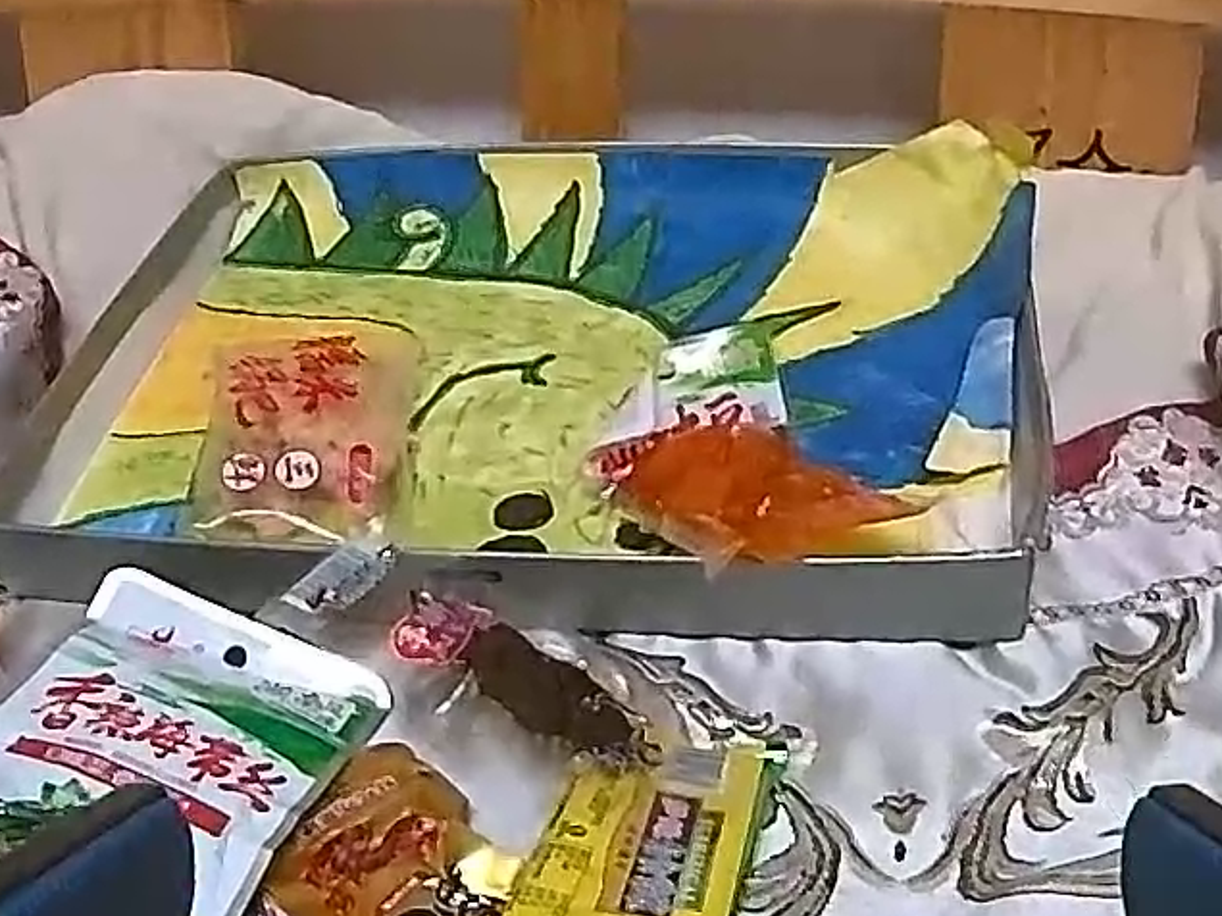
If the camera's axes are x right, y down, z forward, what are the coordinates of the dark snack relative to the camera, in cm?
-3.0, 6.1, 37.7

